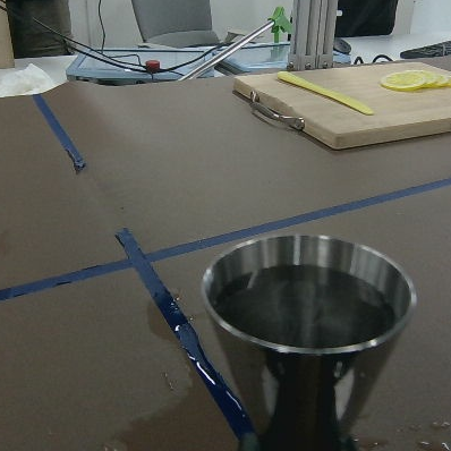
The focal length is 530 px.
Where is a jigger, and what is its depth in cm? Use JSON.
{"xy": [311, 312], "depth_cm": 12.8}
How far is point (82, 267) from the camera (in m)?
0.325
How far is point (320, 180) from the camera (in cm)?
45.6
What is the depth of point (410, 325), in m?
0.291
